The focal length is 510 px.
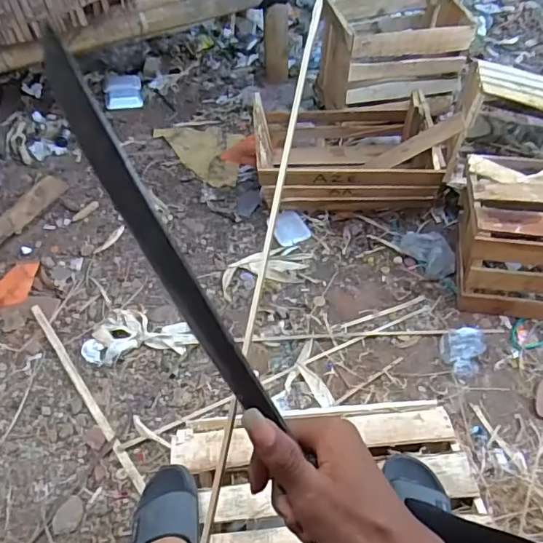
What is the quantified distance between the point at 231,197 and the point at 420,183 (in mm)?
746

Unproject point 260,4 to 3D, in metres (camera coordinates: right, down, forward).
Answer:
(-0.047, -1.184, 2.271)

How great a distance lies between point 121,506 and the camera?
49.73 inches

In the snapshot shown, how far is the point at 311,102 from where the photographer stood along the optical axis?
2436 mm

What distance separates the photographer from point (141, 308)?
5.509 feet

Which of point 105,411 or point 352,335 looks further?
point 352,335

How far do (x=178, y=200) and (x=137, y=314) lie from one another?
1.958 feet

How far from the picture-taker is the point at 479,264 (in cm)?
149.0

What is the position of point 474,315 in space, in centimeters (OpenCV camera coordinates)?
(65.4, 14.2, 164.6)

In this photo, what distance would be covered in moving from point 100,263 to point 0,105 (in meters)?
1.276

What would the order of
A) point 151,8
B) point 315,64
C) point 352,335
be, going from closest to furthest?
point 352,335
point 151,8
point 315,64

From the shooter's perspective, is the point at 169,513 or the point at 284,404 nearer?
the point at 169,513

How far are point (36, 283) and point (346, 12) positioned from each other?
176.2cm

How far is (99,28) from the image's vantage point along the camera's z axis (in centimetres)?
198.1

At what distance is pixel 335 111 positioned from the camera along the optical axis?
218.5 centimetres

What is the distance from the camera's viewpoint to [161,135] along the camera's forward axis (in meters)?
2.397

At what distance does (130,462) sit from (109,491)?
0.273 ft

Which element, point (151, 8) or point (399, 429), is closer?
point (399, 429)

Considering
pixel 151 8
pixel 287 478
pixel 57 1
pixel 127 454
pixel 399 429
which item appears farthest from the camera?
pixel 151 8

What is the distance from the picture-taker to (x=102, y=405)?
1449mm

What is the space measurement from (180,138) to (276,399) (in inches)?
56.01

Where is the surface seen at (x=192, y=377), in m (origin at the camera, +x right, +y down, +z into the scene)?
(-0.231, 0.310, 1.497)

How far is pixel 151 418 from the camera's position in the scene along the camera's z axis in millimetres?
1411
